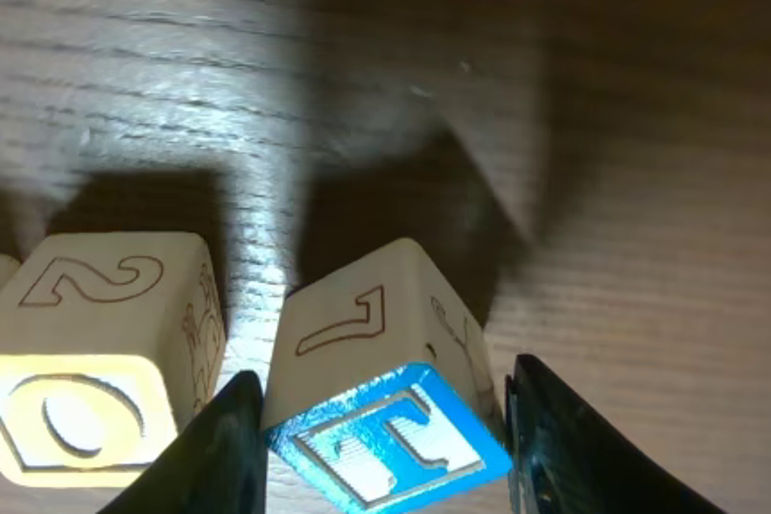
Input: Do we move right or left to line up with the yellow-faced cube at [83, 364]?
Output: left
